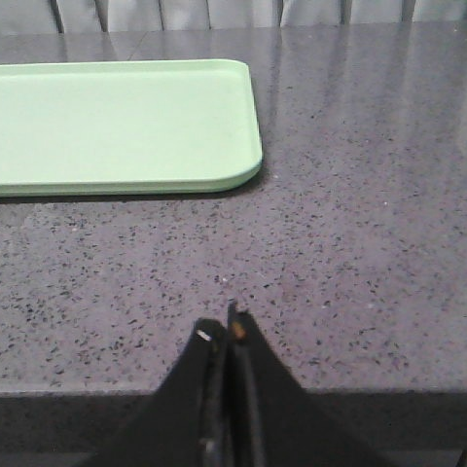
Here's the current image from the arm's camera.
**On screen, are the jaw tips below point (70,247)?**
Yes.

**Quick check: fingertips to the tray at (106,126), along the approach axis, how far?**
The tray is 286 mm ahead.

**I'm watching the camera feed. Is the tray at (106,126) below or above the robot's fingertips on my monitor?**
The tray at (106,126) appears above the robot's fingertips in the camera image.

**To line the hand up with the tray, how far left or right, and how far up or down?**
That's 93 mm left and 8 mm up.

